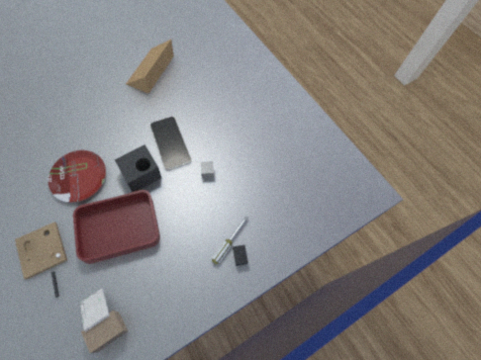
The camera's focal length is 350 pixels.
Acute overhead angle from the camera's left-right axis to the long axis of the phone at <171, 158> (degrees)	67
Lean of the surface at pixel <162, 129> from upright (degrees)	90
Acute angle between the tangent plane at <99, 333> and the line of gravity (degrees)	90
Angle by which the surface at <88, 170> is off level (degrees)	0
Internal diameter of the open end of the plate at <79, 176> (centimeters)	13
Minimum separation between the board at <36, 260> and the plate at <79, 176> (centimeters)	5
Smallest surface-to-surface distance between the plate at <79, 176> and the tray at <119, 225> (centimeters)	2
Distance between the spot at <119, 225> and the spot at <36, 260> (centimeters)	18
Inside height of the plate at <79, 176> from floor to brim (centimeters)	1
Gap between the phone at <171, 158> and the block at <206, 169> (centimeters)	3
